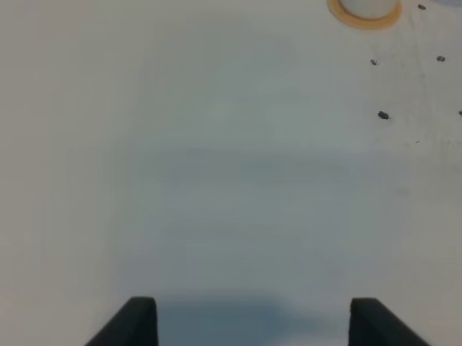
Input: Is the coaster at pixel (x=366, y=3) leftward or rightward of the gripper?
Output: Right.
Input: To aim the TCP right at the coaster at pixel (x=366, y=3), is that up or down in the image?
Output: Up.
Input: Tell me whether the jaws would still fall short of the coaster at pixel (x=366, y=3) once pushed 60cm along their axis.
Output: No.
